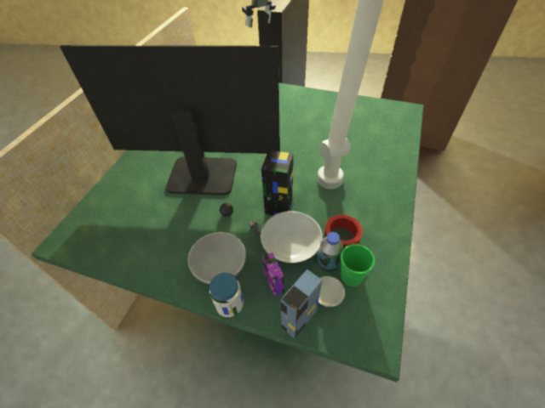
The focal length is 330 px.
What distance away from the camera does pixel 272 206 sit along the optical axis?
96.9cm

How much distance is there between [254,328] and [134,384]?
2.635ft

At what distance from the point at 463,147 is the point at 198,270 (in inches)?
76.30

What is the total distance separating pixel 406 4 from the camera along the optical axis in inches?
61.36

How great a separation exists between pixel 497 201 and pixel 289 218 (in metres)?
1.450

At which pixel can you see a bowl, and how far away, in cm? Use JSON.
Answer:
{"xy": [291, 236], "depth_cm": 95.0}

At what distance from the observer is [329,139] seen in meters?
0.948

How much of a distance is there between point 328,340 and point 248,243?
13.26 inches

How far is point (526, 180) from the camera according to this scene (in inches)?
74.53

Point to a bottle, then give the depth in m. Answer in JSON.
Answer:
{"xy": [329, 252], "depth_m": 0.811}

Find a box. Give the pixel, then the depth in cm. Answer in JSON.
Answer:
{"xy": [273, 274], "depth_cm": 78.3}

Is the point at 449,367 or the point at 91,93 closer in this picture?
the point at 91,93

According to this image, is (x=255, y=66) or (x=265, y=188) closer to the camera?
(x=255, y=66)

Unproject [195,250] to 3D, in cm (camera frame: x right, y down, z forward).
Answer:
(-20.7, 12.4, 88.2)

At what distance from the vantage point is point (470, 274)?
153.0 cm

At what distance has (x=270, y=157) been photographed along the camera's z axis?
0.888 meters

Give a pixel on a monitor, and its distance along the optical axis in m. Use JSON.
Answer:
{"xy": [184, 104], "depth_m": 0.905}

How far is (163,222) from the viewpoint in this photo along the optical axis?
100.4 cm

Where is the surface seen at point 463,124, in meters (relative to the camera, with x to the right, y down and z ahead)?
(1.299, -0.541, 2.236)

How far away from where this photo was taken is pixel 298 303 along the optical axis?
65.5cm

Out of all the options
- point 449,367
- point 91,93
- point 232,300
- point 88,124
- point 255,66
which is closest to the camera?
point 232,300
